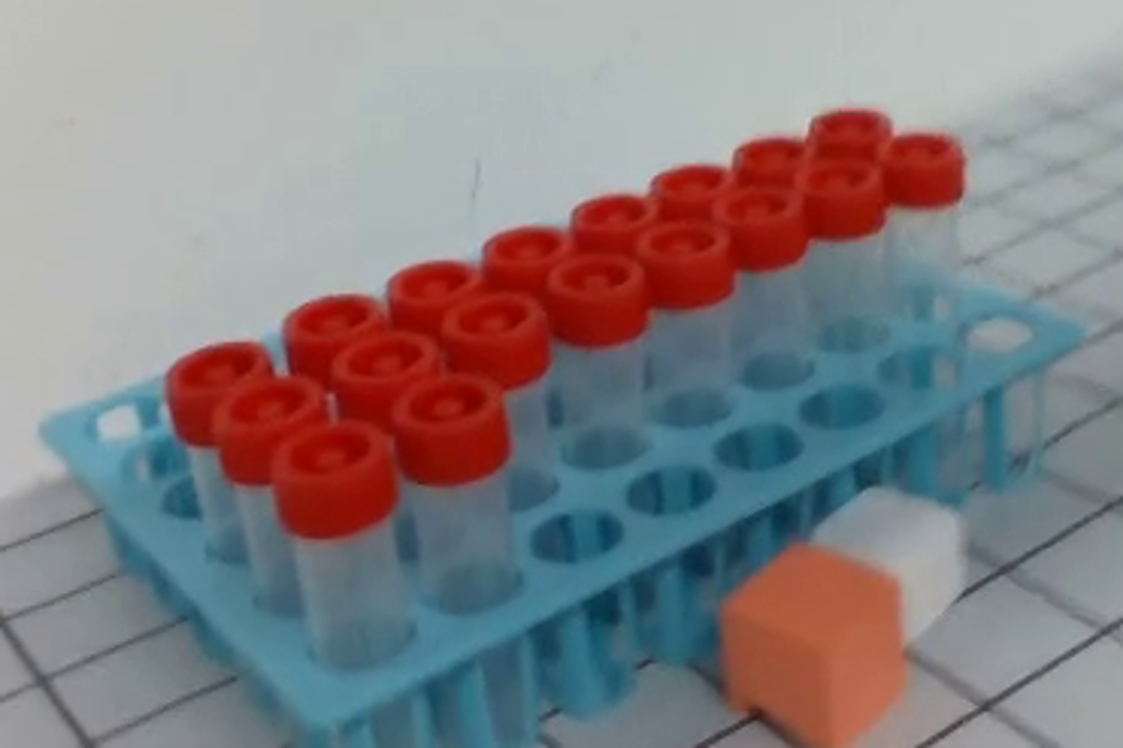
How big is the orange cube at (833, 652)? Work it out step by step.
Actual size ≈ 5.5 cm
Opposite edges: (729, 595), (904, 692)
Size in the image = √((904 − 729)² + (692 − 595)²) = 200 px
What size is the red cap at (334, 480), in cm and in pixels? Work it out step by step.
Actual size ≈ 2.7 cm
Opposite edges: (277, 490), (393, 471)
Size in the image = √((393 − 277)² + (490 − 471)²) = 118 px
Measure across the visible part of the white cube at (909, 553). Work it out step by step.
Actual size ≈ 3.9 cm
Opposite edges: (857, 497), (952, 598)
Size in the image = √((952 − 857)² + (598 − 497)²) = 139 px
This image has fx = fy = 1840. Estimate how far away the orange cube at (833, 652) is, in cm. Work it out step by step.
Depth = focal length × actual size / size in the image = 1840 × 5.5 / 200 = 50.6 cm
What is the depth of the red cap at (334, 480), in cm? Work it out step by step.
Depth = focal length × actual size / size in the image = 1840 × 2.7 / 118 = 42.1 cm
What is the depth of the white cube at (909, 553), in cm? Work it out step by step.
Depth = focal length × actual size / size in the image = 1840 × 3.9 / 139 = 51.6 cm
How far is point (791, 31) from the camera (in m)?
0.841
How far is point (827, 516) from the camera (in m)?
0.545
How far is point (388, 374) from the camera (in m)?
0.487
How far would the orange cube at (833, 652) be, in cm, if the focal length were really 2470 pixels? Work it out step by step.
Depth = focal length × actual size / size in the image = 2470 × 5.5 / 200 = 67.9 cm
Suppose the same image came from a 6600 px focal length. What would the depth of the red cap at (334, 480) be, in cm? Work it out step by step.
Depth = focal length × actual size / size in the image = 6600 × 2.7 / 118 = 151.0 cm
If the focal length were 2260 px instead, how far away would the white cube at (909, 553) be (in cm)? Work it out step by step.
Depth = focal length × actual size / size in the image = 2260 × 3.9 / 139 = 63.4 cm
